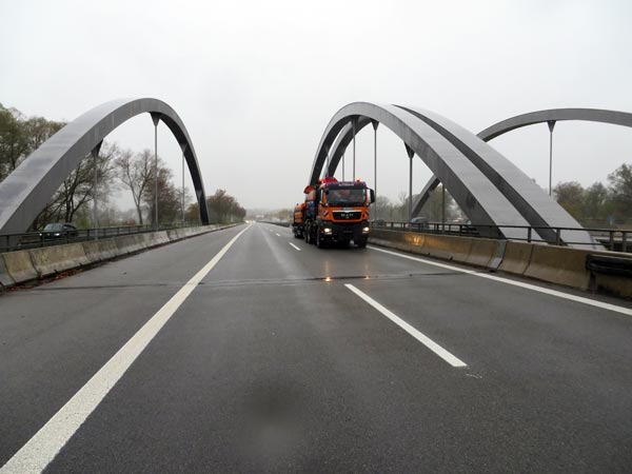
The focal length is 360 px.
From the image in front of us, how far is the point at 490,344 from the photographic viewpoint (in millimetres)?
4309

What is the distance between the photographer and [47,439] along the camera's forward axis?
245 centimetres

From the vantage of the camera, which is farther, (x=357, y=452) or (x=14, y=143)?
(x=14, y=143)

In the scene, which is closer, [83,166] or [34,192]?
[34,192]

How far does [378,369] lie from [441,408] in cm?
85

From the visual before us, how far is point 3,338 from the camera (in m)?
4.72

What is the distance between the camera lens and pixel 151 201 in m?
68.2

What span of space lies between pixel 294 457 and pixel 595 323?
16.2 ft

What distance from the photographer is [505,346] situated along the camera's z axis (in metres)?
4.27

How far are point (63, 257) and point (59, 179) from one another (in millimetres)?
7343

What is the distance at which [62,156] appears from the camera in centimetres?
1627

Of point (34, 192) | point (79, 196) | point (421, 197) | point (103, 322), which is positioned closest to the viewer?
point (103, 322)

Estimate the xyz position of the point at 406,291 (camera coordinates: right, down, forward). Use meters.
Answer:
(1.87, 1.13, 7.58)

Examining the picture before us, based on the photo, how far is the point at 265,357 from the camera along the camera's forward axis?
398cm

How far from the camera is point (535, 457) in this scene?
2.26m

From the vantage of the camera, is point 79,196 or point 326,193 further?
point 79,196

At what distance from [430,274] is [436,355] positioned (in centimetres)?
616

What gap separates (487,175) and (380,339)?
1909cm

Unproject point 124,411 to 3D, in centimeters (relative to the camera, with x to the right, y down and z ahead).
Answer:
(-150, 136, 285)

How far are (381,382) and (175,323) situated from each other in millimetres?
3303

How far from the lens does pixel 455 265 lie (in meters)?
11.7

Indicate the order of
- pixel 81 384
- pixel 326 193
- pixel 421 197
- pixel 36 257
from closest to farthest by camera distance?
pixel 81 384
pixel 36 257
pixel 326 193
pixel 421 197

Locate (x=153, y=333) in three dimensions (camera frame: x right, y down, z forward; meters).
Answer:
(-2.16, 1.28, 4.84)
